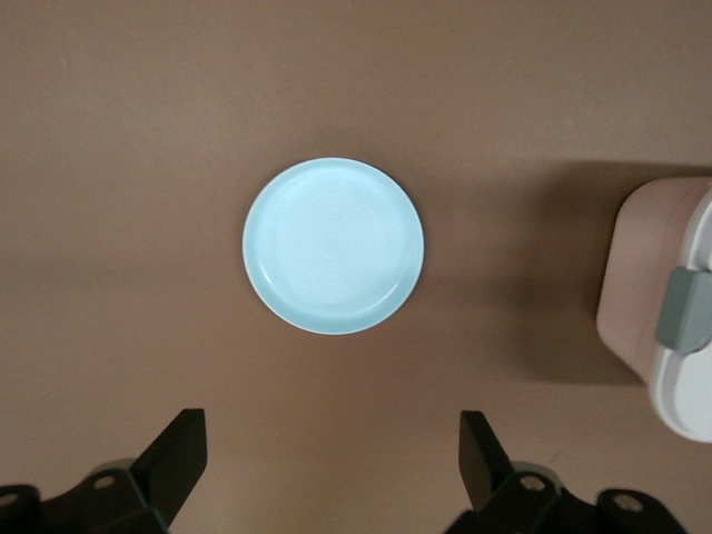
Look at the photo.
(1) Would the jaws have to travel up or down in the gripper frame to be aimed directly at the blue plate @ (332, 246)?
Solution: The gripper should go up.
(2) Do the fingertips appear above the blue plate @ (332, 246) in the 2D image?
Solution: No.
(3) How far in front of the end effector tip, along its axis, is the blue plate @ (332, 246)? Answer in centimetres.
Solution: 30.0 cm more.
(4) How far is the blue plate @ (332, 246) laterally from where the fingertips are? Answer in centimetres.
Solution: Best guess: 1.9 cm left.
